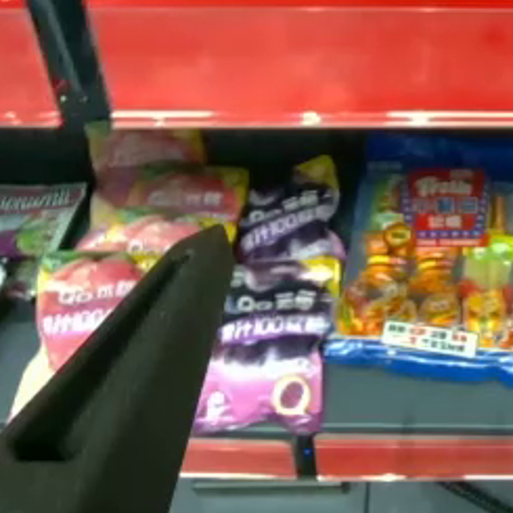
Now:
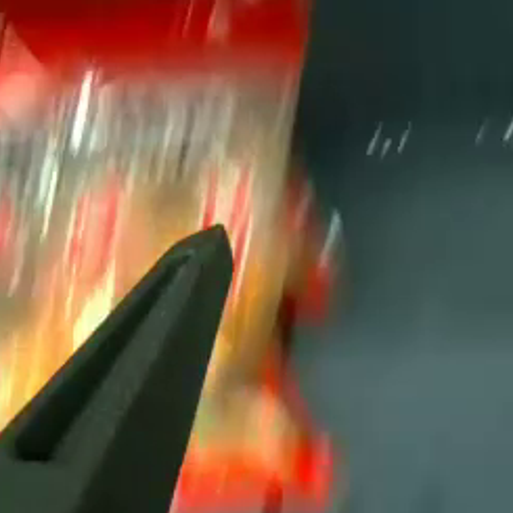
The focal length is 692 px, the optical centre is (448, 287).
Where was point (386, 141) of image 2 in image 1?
out of view
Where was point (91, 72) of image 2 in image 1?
out of view
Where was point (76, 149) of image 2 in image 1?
out of view
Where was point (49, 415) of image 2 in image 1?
on the gripper
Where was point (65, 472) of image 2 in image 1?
on the gripper
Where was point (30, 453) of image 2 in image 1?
on the gripper
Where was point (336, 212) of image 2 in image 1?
out of view
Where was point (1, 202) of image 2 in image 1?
out of view
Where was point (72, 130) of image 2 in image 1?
out of view
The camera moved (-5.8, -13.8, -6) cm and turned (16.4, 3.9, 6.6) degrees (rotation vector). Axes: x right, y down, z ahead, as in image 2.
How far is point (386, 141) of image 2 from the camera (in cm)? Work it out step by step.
Same point in image 1: out of view, so can't triangulate
Depth: about 47.1 cm
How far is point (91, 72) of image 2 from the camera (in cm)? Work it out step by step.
Same point in image 1: out of view, so can't triangulate
Depth: about 31.7 cm
